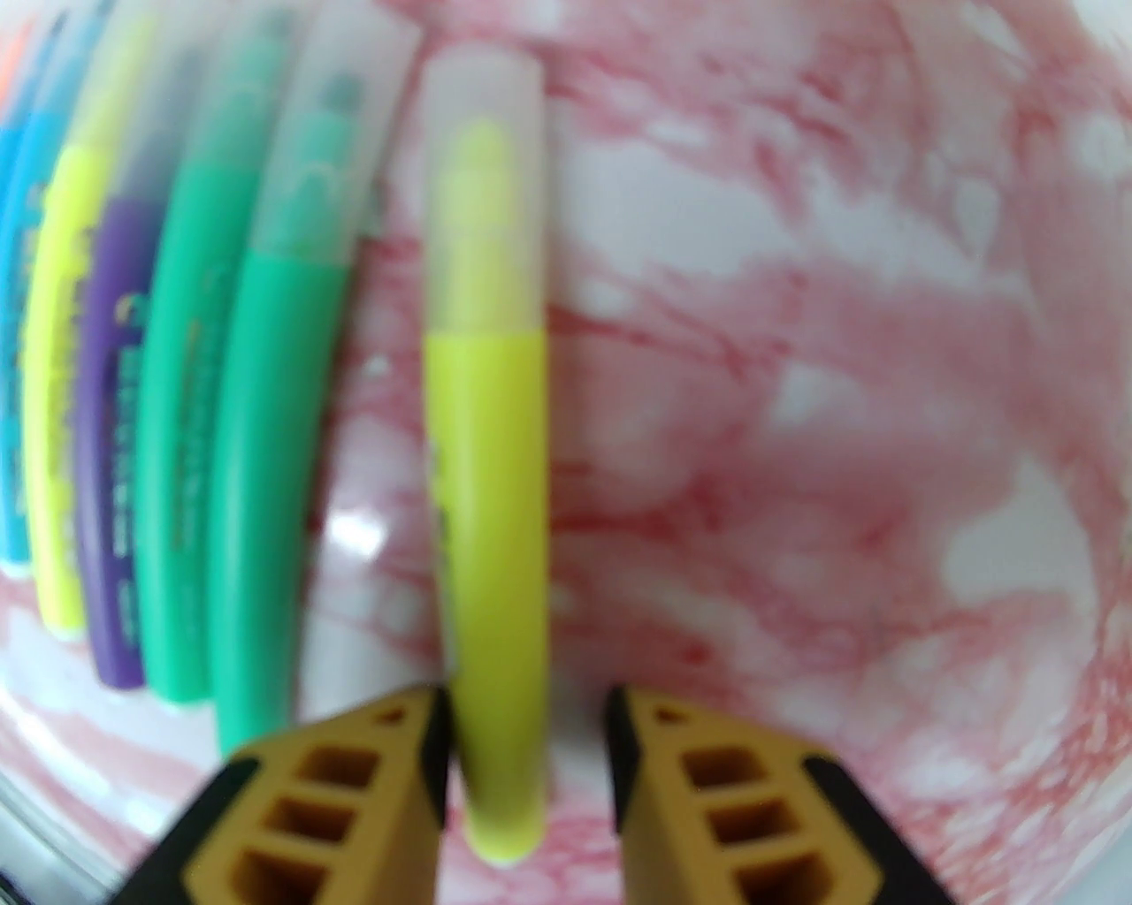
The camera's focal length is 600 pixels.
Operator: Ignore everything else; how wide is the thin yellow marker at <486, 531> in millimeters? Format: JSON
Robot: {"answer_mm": 14}
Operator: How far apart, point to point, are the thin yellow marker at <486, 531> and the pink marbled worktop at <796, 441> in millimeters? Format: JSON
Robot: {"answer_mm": 46}
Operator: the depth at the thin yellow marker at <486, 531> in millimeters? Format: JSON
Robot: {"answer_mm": 70}
